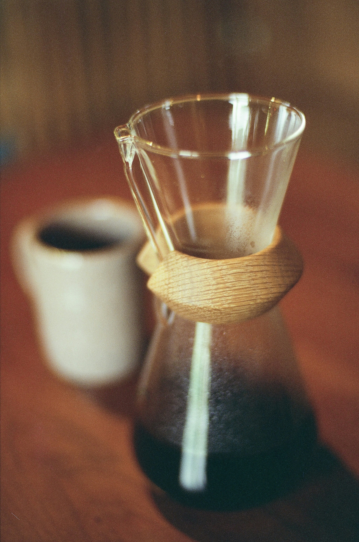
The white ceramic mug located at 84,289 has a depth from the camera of 506 millimetres.
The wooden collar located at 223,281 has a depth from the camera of 379 millimetres.
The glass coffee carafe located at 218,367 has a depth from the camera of 409 millimetres.
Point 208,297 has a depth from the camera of 379 millimetres.
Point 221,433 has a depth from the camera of 406 millimetres.
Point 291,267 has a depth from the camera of 395 millimetres.
